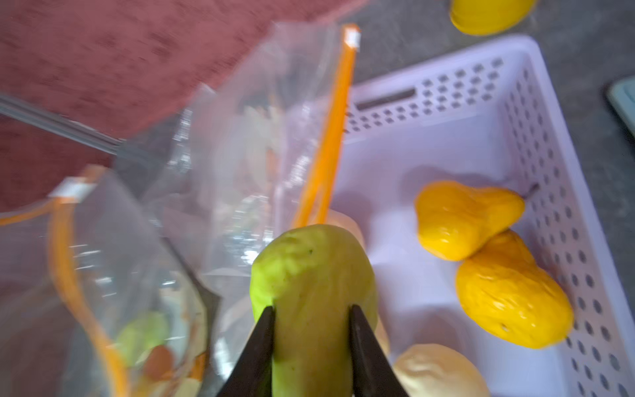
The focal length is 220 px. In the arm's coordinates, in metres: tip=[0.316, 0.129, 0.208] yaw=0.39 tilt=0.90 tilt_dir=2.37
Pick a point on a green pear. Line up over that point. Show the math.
Green pear: at (310, 265)
Where the gripper would land: (314, 321)
Gap right in the picture ≈ 0.002 m
Gap up in the picture ≈ 0.022 m
Picture right, in the arm's axes = (cos(yaw), sin(yaw)) = (cos(0.39), sin(0.39)) = (0.925, 0.380)
Picture up, in the arm's axes = (-sin(yaw), cos(yaw)) = (-0.380, 0.925)
Move = gap right * picture right + gap up * picture up = 0.002 * (0.925, 0.380) + 0.022 * (-0.380, 0.925) = (-0.007, 0.021) m
New position = tip + move = (0.316, 0.129) + (-0.007, 0.021) = (0.309, 0.150) m
Distance to move = sqrt((-0.007)^2 + 0.021^2) = 0.022 m
Lined up to begin with (within 0.02 m)? 0.022 >= 0.02, so no
